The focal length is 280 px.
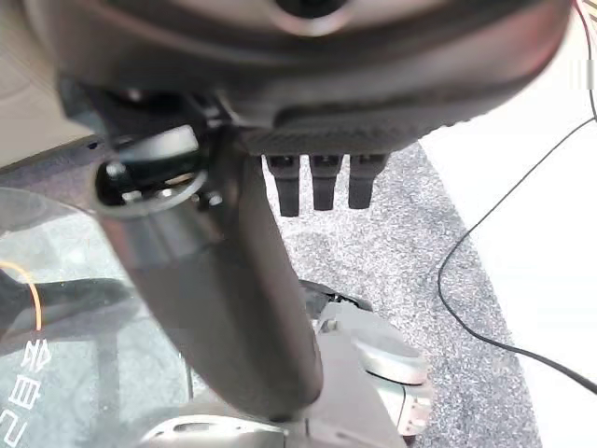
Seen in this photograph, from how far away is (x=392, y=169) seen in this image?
0.59 m

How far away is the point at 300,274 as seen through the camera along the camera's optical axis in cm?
55.8

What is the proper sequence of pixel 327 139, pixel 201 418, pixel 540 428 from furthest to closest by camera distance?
pixel 540 428
pixel 201 418
pixel 327 139

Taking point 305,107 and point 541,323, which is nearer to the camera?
point 305,107

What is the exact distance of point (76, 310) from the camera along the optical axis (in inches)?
10.74

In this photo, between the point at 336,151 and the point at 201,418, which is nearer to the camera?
the point at 336,151

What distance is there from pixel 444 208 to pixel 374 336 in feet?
1.31

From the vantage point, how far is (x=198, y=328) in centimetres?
7.1

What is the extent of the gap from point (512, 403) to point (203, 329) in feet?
2.02

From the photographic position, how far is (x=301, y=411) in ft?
0.34

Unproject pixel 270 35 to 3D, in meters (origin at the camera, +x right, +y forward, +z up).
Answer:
(-0.004, 0.044, 0.031)

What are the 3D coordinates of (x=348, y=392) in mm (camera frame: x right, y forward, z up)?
(24, 129, -74)

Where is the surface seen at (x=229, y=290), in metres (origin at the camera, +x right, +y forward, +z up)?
(-0.016, 0.068, -0.014)

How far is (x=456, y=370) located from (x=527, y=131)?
0.50 meters

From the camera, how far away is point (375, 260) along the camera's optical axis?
0.55 meters

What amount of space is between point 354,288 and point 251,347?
0.49m

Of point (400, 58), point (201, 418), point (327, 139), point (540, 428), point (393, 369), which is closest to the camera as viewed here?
point (400, 58)

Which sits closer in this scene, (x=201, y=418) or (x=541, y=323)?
(x=201, y=418)

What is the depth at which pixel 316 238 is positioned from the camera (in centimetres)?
57.2

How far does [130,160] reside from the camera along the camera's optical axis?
0.191 ft

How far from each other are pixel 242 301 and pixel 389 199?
0.55m

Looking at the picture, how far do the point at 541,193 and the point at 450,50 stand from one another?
0.68 m

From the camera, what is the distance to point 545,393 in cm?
46.6
